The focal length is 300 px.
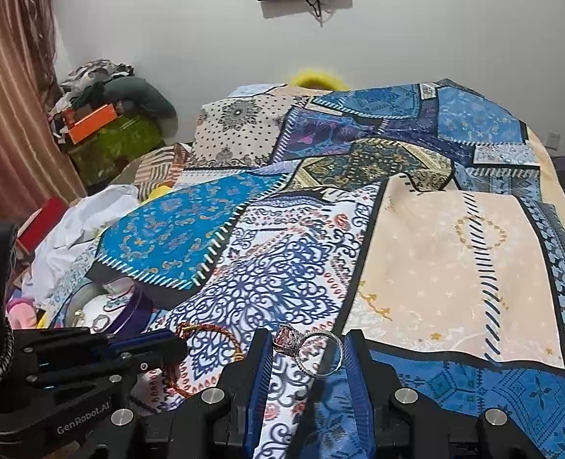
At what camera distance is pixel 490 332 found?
153 millimetres

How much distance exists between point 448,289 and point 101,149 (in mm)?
1736

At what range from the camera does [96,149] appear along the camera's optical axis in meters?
1.42

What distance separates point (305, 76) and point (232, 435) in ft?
5.01

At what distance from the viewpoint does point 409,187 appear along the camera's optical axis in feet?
1.04

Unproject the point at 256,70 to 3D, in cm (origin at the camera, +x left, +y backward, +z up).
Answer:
(14.5, -141.0, 82.9)

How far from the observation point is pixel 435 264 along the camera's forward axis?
0.22m

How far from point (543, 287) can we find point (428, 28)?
1.33 m

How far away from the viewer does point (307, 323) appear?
0.19 meters

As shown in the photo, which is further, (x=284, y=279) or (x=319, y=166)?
(x=319, y=166)

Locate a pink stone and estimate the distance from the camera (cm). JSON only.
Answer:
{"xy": [286, 339], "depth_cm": 17.7}

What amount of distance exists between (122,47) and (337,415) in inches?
82.99

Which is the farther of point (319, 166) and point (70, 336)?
point (319, 166)

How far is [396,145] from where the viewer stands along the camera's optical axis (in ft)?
1.48

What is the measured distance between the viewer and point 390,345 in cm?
16.2

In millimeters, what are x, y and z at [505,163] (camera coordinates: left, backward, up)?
(-370, -399, 125)

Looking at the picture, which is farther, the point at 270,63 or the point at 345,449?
the point at 270,63

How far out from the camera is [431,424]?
0.188ft
